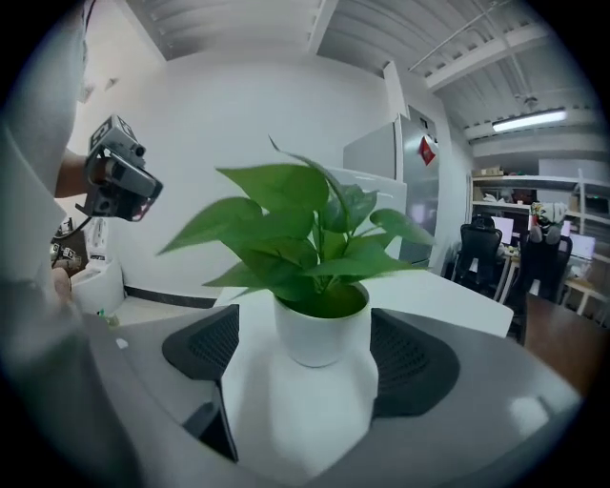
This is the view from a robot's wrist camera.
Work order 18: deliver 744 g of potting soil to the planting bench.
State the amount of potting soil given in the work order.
744 g
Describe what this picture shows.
A gripper with dark pads is around a white pot holding a green leafy plant, in a white-walled room with office chairs, shelves and monitors in the background.
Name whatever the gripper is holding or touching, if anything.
a white pot with a plant
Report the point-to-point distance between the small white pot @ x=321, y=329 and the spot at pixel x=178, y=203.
Around 138.5 cm, point to point.
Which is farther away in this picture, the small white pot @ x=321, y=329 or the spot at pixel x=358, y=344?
The farther one is the spot at pixel x=358, y=344.
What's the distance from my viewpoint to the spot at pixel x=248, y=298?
It's about 23.3 cm away.
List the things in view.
potted plant, gripper, white table, office chairs, shelves, monitors, ceiling light, red wall decoration
